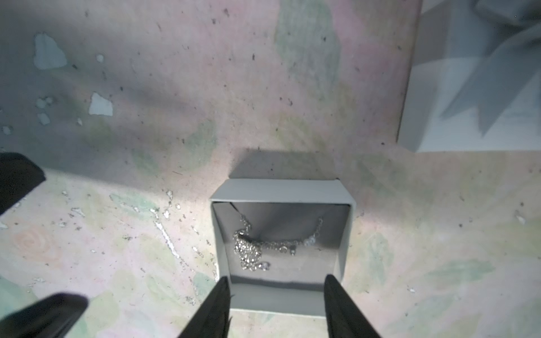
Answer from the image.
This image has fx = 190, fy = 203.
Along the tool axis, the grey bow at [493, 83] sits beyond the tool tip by 0.028 metres.
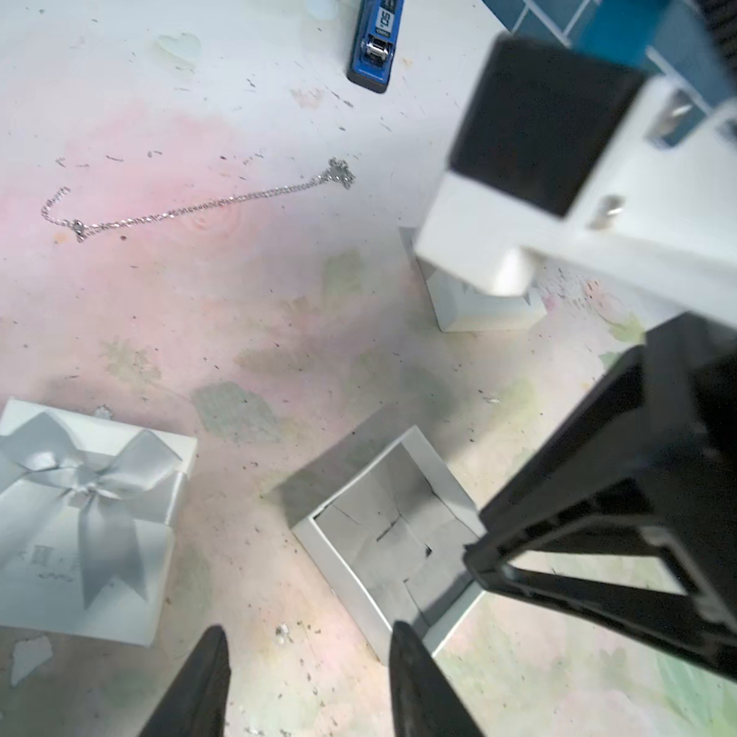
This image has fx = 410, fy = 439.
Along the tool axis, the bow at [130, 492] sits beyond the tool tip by 0.058 metres.
